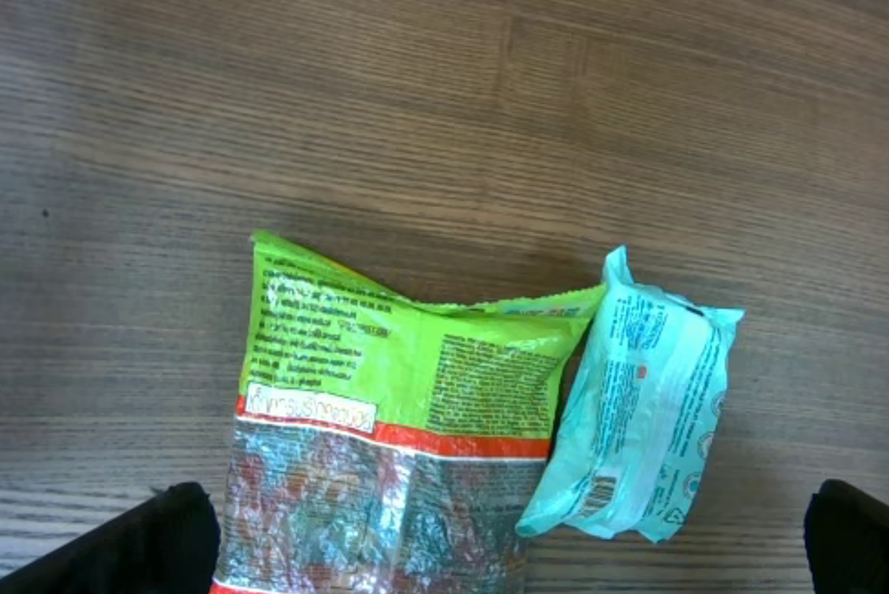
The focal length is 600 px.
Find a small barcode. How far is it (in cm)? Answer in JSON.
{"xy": [599, 496], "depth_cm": 24.6}
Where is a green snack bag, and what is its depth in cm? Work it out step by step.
Pixel: (397, 401)
Edges: (235, 432), (538, 479)
Apparent size = √((538 - 235)² + (479 - 432)²) = 307 px
True size ≈ 12.2 cm
Depth = focal length × true size / apparent size = 600 × 12.2 / 307 = 23.8 cm
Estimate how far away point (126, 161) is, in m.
0.23
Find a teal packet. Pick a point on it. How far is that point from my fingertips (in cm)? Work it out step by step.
Where the fingertips would meet: at (509, 515), depth ≈ 9.5 cm
Teal packet: at (625, 470), depth ≈ 24.8 cm
Forward = object depth - fingertip depth = 24.8 - 9.5 = 15.3 cm
Right of the fingertips ≈ 4.7 cm
Down from the fingertips ≈ 3.5 cm
Straight-line distance = √(forward² + right² + down²) = √(15.3² + 4.7² + 3.5²) = 16.4 cm
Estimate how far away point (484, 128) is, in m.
0.26
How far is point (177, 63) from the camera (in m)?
0.23
